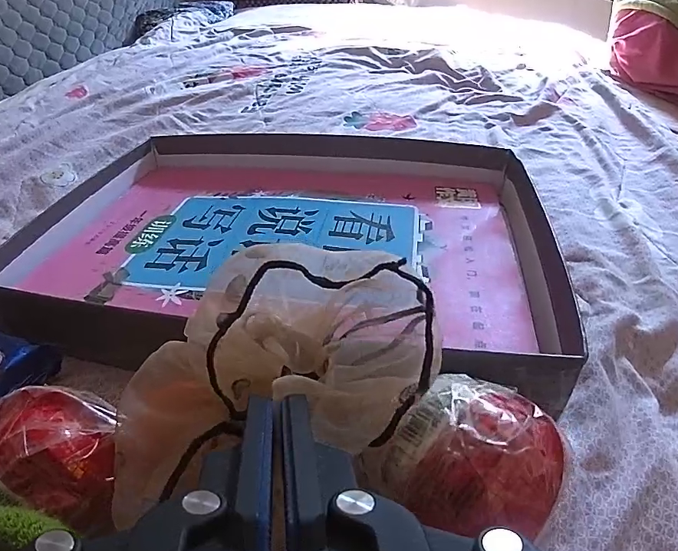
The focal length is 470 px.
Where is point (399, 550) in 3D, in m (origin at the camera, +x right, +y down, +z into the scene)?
(0.011, 0.043, 0.065)

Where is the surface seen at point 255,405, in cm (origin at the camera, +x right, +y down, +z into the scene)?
(-2.0, 3.2, 11.2)

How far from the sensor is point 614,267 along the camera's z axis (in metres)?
0.26

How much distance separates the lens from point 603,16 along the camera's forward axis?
225.9 cm

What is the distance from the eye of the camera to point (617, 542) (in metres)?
0.12

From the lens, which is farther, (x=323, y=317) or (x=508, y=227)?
(x=508, y=227)

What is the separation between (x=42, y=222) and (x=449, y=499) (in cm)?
28.6

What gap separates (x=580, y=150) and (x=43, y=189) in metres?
0.51

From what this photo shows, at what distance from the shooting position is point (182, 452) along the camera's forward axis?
0.12m

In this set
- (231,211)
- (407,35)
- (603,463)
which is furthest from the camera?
(407,35)

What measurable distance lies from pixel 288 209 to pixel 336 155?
0.250ft

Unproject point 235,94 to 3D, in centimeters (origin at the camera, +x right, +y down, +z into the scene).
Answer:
(-12.2, -22.3, 53.6)

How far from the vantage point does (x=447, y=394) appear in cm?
12.0

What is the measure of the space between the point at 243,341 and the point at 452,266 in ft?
0.53

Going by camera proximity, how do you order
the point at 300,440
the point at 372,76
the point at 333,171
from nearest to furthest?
the point at 300,440, the point at 333,171, the point at 372,76

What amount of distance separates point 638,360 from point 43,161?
0.50m

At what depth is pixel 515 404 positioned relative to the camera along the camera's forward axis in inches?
4.72

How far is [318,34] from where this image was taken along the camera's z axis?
2.768 ft

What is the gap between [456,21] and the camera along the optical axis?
1.05 meters

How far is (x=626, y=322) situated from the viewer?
219mm

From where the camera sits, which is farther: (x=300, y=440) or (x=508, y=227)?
(x=508, y=227)

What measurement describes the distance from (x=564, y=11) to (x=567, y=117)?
100.81 inches

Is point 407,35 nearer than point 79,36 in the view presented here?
Yes
